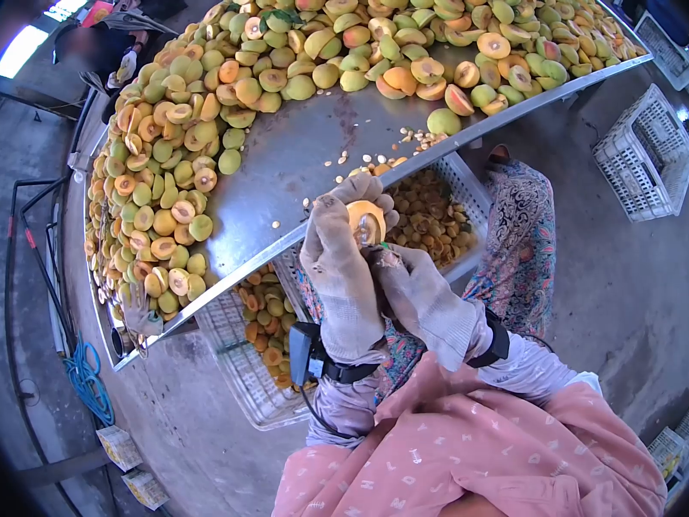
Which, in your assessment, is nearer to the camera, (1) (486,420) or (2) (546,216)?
(1) (486,420)

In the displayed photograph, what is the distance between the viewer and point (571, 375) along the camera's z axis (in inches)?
8.01

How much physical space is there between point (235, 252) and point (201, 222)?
113mm

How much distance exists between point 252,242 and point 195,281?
0.160 meters

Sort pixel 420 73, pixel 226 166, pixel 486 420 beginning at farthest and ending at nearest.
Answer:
1. pixel 226 166
2. pixel 420 73
3. pixel 486 420

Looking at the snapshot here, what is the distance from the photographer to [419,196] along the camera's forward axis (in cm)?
73.3

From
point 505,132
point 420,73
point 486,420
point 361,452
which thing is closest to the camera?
point 486,420

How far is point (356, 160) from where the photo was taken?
1.509 ft

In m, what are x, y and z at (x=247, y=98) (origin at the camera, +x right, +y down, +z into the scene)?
(-0.215, -0.345, 0.469)

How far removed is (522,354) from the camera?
0.221m

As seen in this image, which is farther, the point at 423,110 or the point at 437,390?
the point at 423,110

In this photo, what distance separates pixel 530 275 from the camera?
34.0 cm

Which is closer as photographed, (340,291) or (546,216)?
(340,291)

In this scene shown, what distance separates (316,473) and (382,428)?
124 mm

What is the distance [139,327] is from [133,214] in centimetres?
26.1

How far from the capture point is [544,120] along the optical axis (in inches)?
25.96

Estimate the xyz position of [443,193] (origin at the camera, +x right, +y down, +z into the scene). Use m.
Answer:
(0.277, -0.182, 0.695)

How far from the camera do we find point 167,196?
49.5 centimetres

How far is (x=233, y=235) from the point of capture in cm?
52.7

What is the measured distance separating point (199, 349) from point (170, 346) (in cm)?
20.3

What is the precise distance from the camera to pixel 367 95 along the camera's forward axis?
1.508ft

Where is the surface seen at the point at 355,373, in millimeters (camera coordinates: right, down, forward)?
(11, 121, 261)

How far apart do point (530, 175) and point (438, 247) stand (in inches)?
14.70
